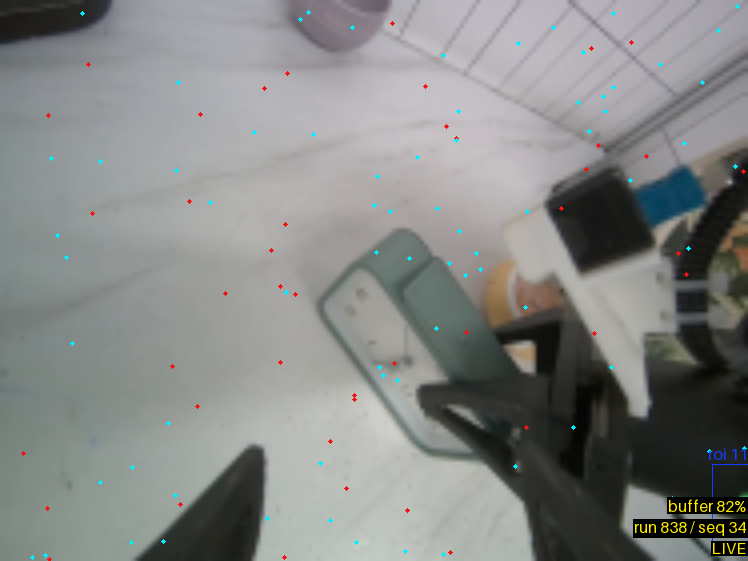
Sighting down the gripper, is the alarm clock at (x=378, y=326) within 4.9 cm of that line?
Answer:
Yes.
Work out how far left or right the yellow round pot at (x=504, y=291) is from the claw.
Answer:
Right by 12.0 cm.
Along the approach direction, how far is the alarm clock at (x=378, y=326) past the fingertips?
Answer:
11.6 cm.
